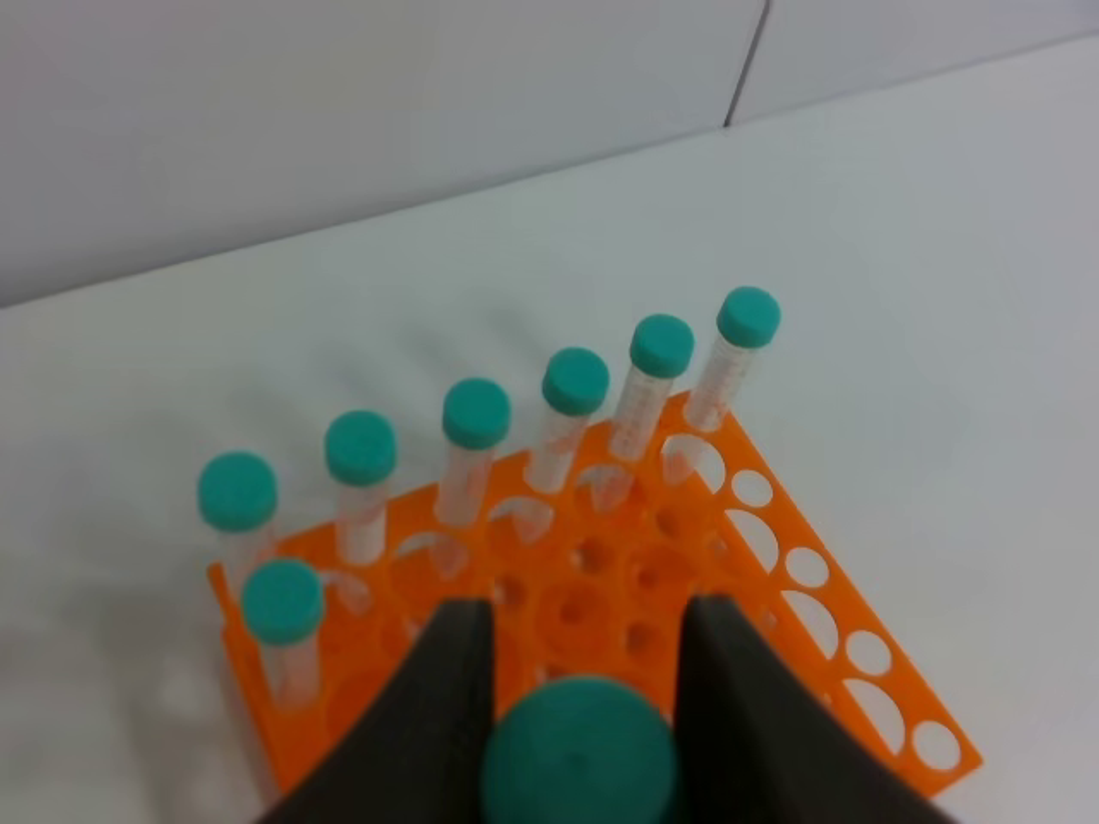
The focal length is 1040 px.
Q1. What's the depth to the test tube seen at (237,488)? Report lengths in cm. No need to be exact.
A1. 29 cm

